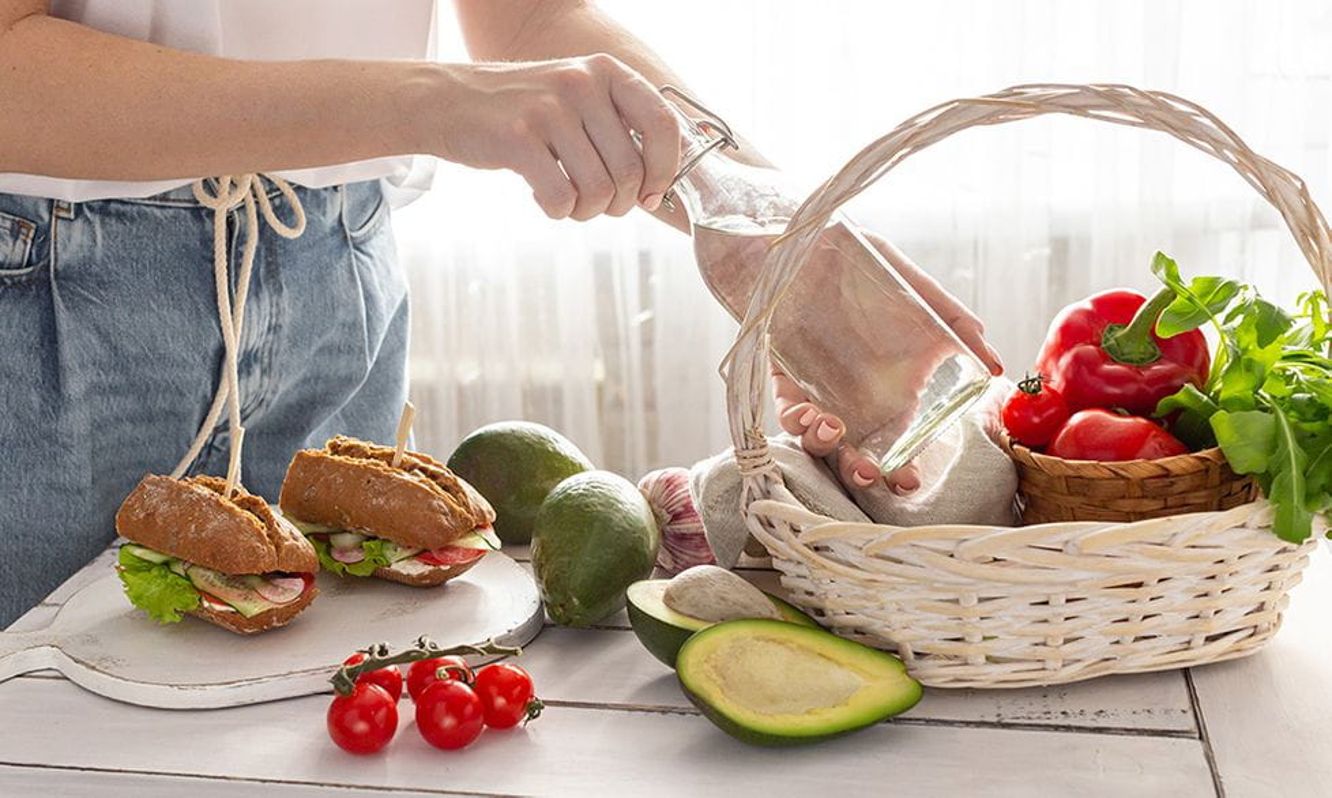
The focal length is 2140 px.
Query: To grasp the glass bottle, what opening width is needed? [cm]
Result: 7.4 centimetres
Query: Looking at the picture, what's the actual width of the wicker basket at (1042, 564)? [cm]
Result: 28.8 centimetres
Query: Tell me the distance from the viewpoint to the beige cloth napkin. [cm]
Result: 110.1 centimetres
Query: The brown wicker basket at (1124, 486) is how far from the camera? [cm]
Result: 106.5 centimetres
